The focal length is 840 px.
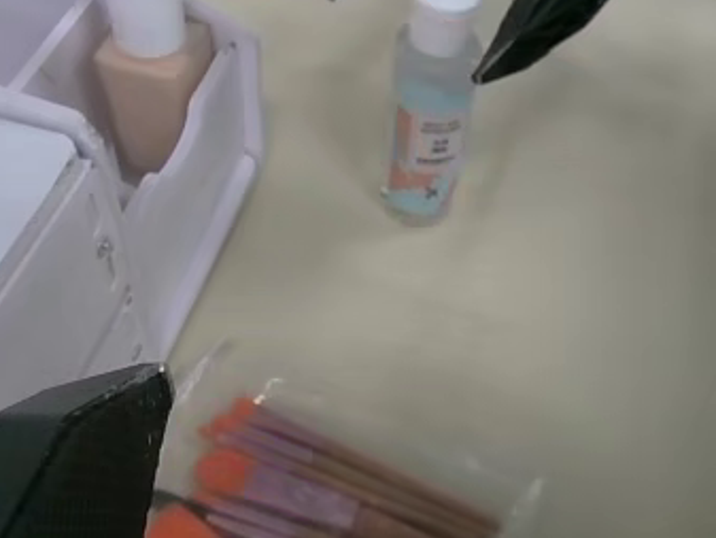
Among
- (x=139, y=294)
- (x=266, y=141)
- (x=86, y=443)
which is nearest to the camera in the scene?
(x=86, y=443)

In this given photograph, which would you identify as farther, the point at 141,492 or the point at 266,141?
the point at 266,141

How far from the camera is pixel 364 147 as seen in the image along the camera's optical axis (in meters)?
0.384

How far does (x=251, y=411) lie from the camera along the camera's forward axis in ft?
0.962

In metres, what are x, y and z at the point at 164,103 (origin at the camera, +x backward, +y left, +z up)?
(-0.297, 0.067, 0.058)

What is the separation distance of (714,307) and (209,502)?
0.695 feet

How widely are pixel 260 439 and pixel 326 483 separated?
0.094 feet

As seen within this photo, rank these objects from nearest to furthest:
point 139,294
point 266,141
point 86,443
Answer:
point 86,443 < point 139,294 < point 266,141

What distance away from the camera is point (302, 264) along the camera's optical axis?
339 millimetres

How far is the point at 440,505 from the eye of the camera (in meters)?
0.272

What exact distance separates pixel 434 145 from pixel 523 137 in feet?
0.295

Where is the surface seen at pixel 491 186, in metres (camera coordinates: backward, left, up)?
(-0.371, -0.059, 0.036)

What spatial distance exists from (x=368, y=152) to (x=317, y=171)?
0.026 m

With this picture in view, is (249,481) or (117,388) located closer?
(117,388)

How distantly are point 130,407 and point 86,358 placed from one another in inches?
5.95

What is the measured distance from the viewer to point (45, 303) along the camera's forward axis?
0.202 metres

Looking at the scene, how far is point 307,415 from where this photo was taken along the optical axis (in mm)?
295

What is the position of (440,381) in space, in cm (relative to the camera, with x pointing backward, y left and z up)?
(-30.6, -3.0, -4.1)

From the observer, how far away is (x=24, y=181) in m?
0.196

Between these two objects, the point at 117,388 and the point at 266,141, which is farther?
the point at 266,141

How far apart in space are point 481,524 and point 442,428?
3.8 centimetres

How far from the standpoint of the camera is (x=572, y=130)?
1.300 ft

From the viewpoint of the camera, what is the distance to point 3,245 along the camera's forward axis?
7.25 inches
